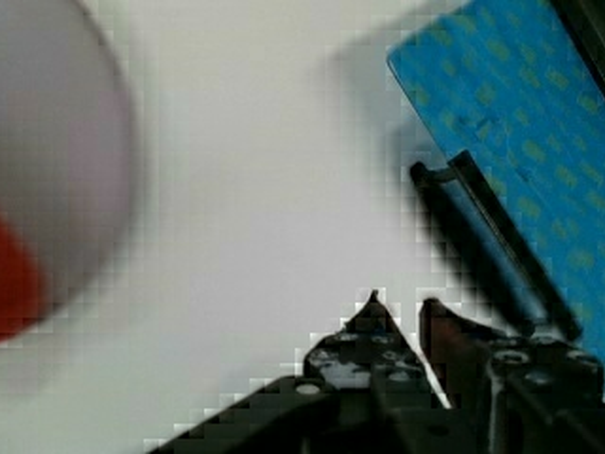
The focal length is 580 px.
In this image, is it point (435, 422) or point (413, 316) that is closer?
point (435, 422)

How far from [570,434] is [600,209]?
0.308m

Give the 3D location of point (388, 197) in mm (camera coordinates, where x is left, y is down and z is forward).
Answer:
(-55, -19, 373)

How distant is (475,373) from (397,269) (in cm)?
25.2

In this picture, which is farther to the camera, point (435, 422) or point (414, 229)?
point (414, 229)

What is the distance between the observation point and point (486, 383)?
119 millimetres

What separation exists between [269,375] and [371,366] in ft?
0.919

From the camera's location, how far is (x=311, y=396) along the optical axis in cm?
10.3

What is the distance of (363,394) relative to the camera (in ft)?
0.364

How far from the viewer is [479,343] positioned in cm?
13.3

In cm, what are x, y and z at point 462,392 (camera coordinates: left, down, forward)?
(-3.5, 3.6, 12.9)

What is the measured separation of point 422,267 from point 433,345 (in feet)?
0.747

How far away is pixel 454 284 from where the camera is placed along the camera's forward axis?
0.370 metres

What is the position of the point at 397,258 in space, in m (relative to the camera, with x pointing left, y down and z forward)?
(-0.061, 0.020, 0.375)

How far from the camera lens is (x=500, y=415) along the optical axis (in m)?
0.114

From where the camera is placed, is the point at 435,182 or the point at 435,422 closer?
the point at 435,422

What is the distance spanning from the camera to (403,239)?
374 millimetres

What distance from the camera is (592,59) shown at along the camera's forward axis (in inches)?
14.04

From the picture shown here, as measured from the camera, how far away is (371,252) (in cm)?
37.7

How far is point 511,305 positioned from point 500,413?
10.49 inches

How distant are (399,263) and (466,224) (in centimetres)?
4.8
